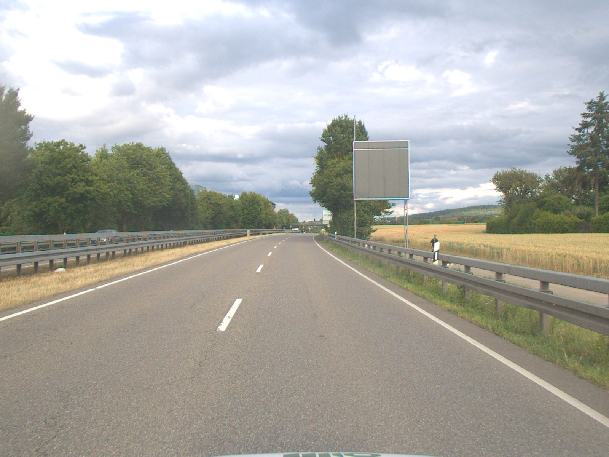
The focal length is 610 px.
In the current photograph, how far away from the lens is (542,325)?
954cm

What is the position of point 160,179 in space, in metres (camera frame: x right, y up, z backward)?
(-18.00, 5.77, -76.43)

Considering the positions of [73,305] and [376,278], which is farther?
[376,278]

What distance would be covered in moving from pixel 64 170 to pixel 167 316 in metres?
52.2

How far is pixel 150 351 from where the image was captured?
7.40 meters

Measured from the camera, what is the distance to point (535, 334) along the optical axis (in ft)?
30.2

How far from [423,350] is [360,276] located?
452 inches

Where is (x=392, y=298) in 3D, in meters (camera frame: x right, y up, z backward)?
(1.91, -1.44, -13.43)

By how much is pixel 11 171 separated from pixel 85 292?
31.2m

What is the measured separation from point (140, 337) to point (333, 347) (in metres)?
2.67

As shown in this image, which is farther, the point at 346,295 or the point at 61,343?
the point at 346,295

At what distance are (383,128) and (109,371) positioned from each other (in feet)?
114

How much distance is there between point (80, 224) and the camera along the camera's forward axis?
7402cm

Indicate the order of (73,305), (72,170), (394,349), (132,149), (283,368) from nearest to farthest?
(283,368), (394,349), (73,305), (72,170), (132,149)

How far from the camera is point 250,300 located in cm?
1271

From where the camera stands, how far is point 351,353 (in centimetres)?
744

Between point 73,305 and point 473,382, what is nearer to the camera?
point 473,382

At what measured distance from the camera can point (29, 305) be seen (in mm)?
11368

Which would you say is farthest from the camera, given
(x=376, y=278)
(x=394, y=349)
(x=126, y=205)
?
(x=126, y=205)

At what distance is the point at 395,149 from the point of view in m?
39.6

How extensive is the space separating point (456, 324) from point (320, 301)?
3.56 metres

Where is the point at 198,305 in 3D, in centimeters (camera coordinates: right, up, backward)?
(-203, -141, -1172)

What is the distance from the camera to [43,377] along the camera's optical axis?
610cm
